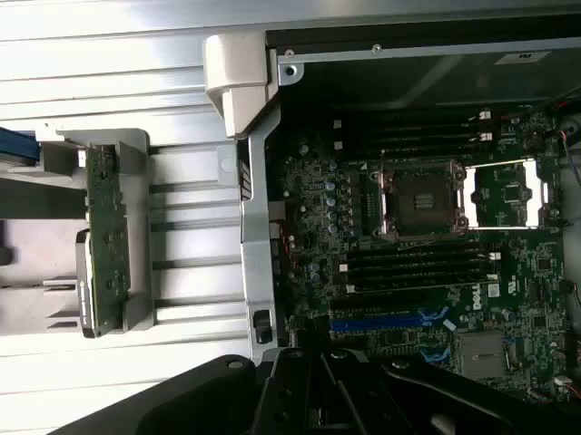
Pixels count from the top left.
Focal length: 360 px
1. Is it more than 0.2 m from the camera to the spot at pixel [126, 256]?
Yep
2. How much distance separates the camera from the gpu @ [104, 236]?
Roughly 0.304 m from the viewpoint.
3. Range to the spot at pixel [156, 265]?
Close to 0.370 m.
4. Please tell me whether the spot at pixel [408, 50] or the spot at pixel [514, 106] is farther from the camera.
The spot at pixel [514, 106] sits farther back.
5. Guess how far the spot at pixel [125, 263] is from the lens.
Approximately 0.344 m.
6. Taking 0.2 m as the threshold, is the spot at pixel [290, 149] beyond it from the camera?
Yep
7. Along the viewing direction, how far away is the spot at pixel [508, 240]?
It's about 0.357 m away.
